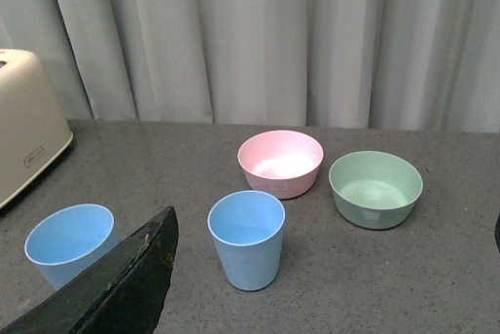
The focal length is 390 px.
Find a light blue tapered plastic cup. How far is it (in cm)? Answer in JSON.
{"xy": [245, 220], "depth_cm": 42.9}
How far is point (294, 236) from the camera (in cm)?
47.1
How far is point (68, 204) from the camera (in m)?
0.521
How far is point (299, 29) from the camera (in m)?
0.620
